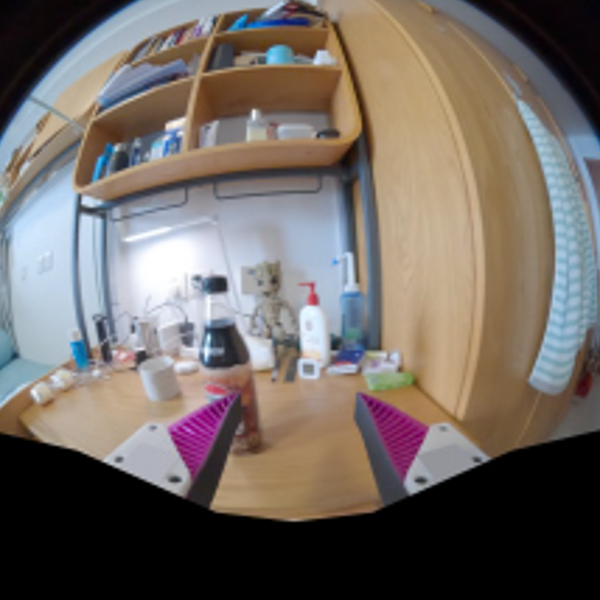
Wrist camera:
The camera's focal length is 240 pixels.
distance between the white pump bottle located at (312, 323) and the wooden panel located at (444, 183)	40.0 cm.
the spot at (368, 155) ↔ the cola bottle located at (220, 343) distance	58.2 cm.
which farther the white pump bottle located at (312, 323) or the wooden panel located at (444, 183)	The white pump bottle.
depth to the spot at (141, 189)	56.5 cm.
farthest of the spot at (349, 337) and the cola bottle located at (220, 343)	The spot at (349, 337).
